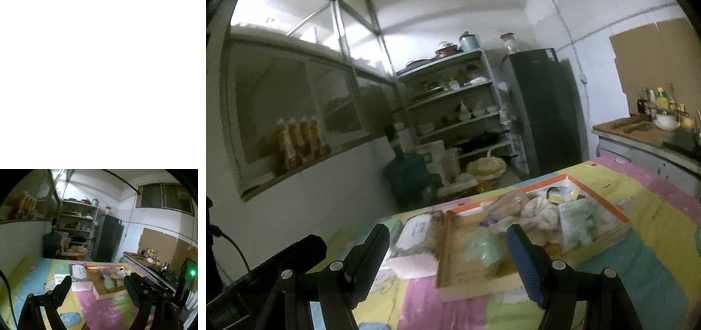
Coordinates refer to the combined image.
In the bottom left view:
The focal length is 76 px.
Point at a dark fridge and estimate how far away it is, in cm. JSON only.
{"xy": [108, 240], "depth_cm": 214.9}
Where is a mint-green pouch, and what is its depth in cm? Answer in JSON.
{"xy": [108, 283], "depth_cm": 32.0}
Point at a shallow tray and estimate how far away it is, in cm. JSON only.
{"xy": [108, 295], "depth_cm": 26.6}
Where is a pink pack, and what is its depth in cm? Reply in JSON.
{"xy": [82, 286], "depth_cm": 27.6}
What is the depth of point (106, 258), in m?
2.383
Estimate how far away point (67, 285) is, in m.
0.095
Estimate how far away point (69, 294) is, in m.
0.252
